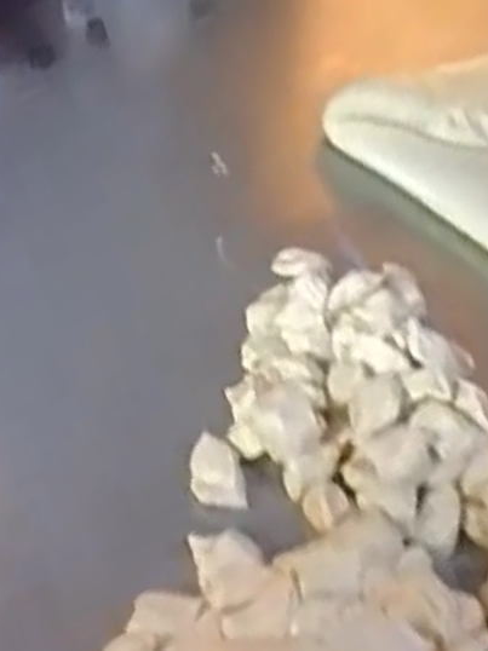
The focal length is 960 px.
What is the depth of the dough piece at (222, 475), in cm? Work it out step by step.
Opposite edges: (207, 431), (207, 506)
True size ≈ 5.4 cm
Size in pixels = 506 − 431 = 75 px
Distance from the camera = focal length × true size / size in pixels = 960 × 5.4 / 75 = 69.1 cm
